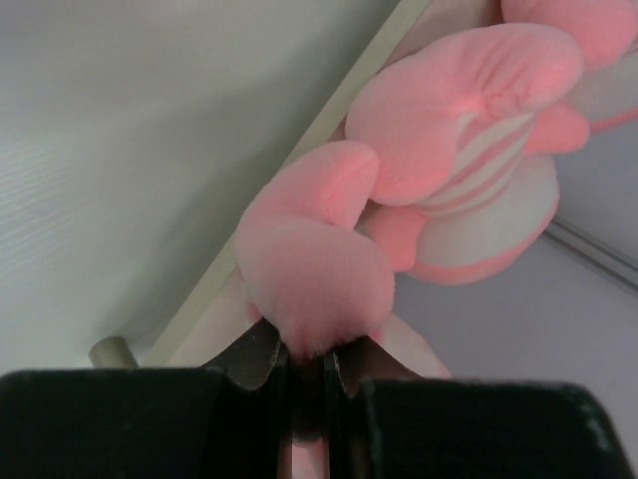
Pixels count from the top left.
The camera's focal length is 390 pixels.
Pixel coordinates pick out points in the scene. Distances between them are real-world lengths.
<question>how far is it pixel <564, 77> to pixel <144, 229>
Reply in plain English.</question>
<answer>roughly 21.9 cm</answer>
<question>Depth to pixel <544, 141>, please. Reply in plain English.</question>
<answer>It's about 20.2 cm away.</answer>
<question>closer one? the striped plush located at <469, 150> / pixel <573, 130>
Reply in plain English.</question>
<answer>The nearer one is the striped plush located at <469, 150>.</answer>
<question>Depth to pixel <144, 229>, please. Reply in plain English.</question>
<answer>It's roughly 22.9 cm from the lens.</answer>
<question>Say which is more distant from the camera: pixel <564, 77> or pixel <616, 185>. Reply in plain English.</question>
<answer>Looks like pixel <616, 185>.</answer>
